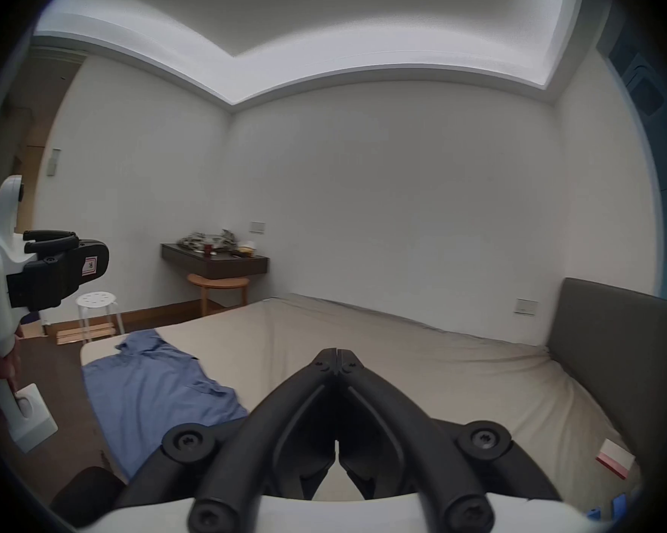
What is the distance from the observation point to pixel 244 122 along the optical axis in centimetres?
190.8

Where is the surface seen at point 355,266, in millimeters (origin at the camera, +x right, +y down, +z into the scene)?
(152, -1, 1518)

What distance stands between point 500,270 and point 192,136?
294.5cm

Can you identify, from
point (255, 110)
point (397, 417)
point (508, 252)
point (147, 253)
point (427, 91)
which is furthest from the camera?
point (255, 110)

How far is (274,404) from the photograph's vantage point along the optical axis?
65mm

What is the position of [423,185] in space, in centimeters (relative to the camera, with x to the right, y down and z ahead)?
(59.8, -53.7, 128.5)

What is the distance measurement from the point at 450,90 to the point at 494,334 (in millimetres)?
1816

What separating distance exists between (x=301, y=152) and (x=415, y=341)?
1.642m

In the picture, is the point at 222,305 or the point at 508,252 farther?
the point at 222,305

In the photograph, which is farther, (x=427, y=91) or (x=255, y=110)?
(x=255, y=110)

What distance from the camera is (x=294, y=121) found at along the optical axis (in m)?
1.650

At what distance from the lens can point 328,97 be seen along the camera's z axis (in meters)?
1.505

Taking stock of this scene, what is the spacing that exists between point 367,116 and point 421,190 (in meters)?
0.740

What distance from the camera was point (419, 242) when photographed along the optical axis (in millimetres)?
1327

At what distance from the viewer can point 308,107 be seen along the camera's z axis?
1.586 meters

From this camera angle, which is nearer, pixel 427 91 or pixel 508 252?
pixel 508 252

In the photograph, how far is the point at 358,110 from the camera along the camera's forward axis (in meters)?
1.413

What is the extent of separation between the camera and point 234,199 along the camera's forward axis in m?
1.981

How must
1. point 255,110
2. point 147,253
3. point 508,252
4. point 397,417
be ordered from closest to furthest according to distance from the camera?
point 397,417, point 508,252, point 147,253, point 255,110

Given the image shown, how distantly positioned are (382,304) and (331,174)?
1.028 metres

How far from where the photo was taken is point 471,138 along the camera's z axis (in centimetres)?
111.1

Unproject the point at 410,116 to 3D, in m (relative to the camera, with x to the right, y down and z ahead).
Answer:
(0.564, -1.104, 1.264)

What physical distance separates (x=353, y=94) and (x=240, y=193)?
140.8 cm
